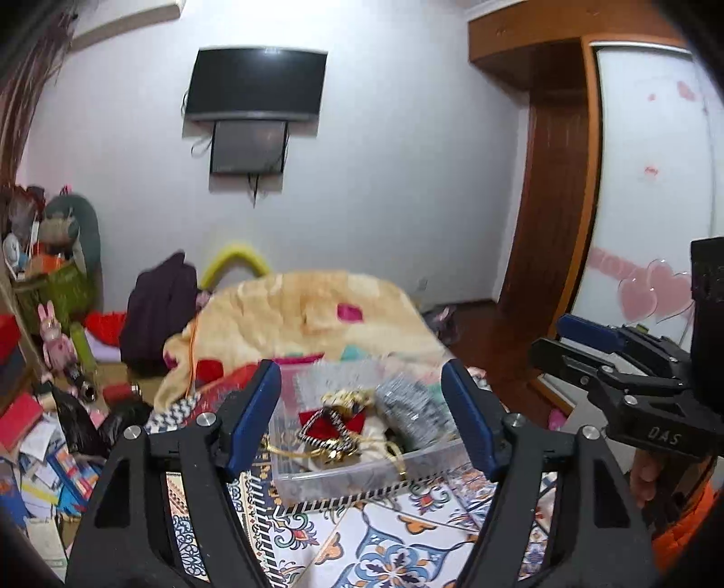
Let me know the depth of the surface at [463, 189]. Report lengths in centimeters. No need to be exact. That's 186 centimeters.
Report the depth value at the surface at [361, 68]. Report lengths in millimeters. I'd estimate 1272 millimeters.
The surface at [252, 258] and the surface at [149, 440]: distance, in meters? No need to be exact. Just about 1.55 meters.
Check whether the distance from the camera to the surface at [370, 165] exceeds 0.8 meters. Yep
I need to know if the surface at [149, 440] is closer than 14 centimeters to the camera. Yep
